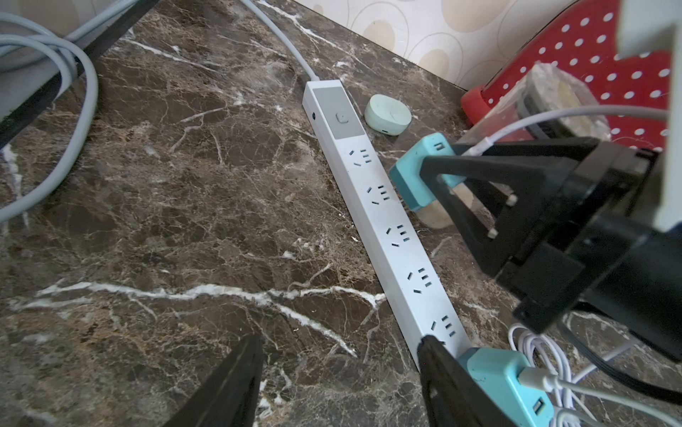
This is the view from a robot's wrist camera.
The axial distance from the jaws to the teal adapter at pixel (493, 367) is 4 cm.
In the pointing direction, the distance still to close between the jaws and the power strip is 9 cm.
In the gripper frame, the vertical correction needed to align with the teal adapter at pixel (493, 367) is 8 cm down.
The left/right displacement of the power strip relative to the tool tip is 7 cm to the right.
